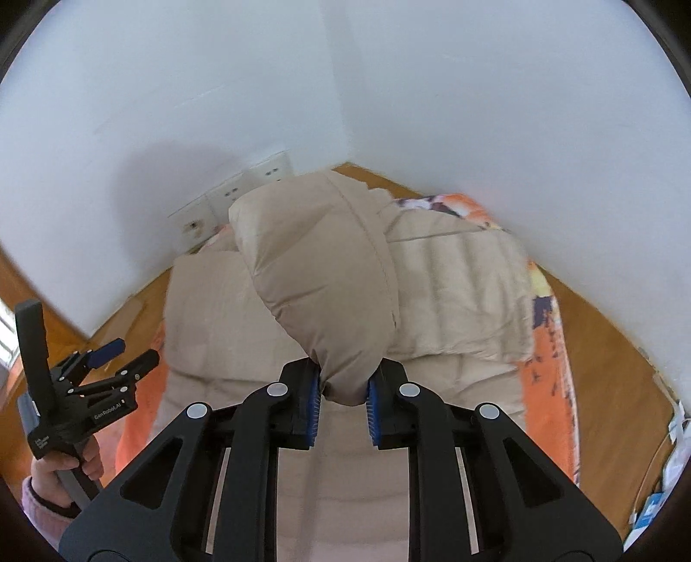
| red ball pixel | Red ball not visible. |
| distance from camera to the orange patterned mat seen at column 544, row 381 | 21.8 cm. |
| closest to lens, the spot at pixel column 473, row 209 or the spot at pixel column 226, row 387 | The spot at pixel column 226, row 387. |
